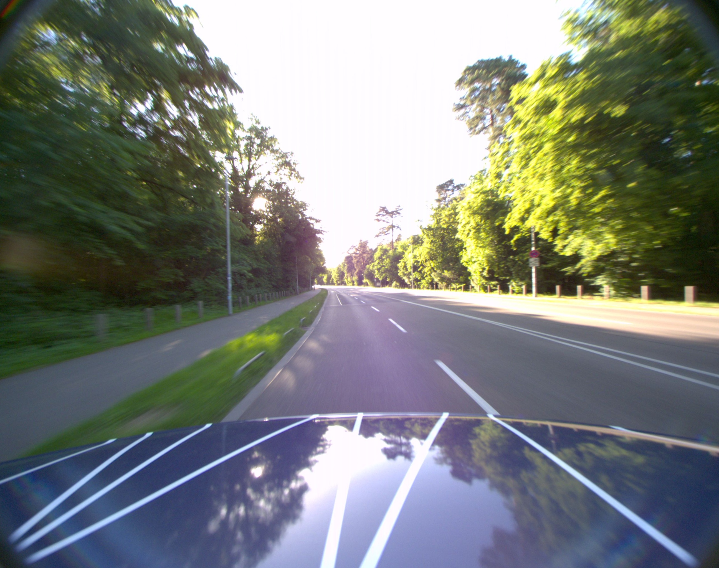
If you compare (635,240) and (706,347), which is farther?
(635,240)

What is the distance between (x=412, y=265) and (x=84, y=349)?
4543cm

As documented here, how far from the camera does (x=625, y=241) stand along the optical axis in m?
12.6

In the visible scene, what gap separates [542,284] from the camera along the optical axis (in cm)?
2163

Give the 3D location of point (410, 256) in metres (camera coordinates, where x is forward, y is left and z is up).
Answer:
(50.25, -9.95, 6.00)

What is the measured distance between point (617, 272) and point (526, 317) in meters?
10.1

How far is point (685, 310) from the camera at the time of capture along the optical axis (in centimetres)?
1118

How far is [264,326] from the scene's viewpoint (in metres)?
9.97

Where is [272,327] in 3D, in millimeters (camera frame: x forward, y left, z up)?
(9508, 3342, -1531)

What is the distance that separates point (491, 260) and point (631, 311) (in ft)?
48.9

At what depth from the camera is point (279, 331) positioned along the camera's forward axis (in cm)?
806

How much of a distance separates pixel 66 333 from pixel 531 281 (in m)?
27.4

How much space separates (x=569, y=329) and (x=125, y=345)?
43.8ft

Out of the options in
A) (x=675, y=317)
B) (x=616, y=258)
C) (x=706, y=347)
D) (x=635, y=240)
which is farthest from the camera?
(x=616, y=258)

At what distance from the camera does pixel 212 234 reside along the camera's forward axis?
53.6 feet

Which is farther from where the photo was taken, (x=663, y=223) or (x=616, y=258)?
(x=616, y=258)

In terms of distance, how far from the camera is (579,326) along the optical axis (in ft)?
27.0

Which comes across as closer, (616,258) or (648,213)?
(648,213)

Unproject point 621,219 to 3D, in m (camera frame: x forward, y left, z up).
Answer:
(11.32, -11.68, 3.03)

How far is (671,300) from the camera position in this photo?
1488 centimetres

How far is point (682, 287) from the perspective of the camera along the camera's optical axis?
42.8 feet

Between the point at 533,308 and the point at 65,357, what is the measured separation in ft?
56.9

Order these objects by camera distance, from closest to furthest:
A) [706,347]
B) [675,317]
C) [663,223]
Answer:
[706,347] < [675,317] < [663,223]
